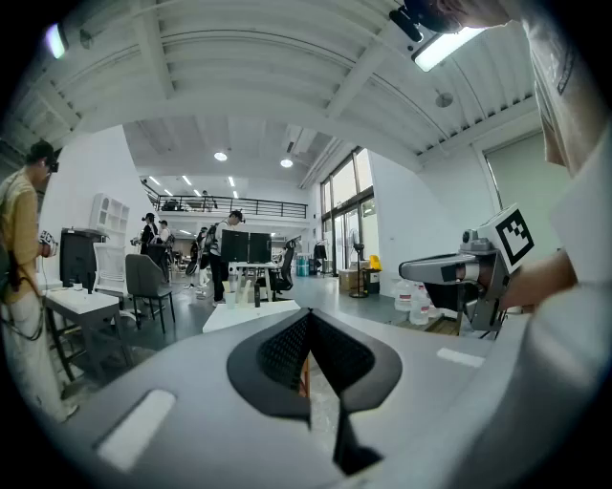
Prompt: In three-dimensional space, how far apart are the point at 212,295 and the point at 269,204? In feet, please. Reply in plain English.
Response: The distance from the point at 212,295 to the point at 269,204 is 16.1 feet.

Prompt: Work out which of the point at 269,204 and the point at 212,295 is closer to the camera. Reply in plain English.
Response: Depth-wise, of the point at 269,204 and the point at 212,295, the nearer is the point at 212,295.

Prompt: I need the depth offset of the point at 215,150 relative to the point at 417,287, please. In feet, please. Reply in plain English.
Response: The point at 215,150 is farther from the camera than the point at 417,287 by 11.4 feet.

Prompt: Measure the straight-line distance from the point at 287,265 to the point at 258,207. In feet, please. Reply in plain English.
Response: Going straight from the point at 287,265 to the point at 258,207 covers 16.9 feet.

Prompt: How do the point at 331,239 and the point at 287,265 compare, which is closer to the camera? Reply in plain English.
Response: Comparing how far the point at 331,239 and the point at 287,265 are from the camera, the nearer is the point at 287,265.

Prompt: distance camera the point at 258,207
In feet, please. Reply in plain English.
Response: The distance between the lens and the point at 258,207 is 21.3 feet.

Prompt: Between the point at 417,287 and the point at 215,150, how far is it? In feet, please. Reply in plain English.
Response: The point at 417,287 lies at a distance from the point at 215,150 of about 26.2 feet.

